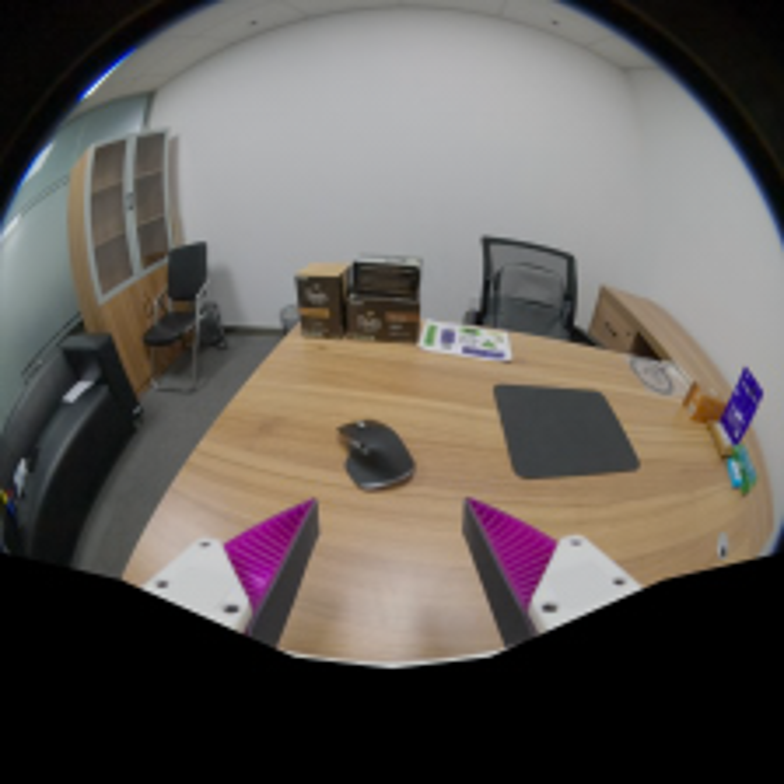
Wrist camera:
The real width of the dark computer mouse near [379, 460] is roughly 7 cm.
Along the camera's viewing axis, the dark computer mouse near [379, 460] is 38 cm out.
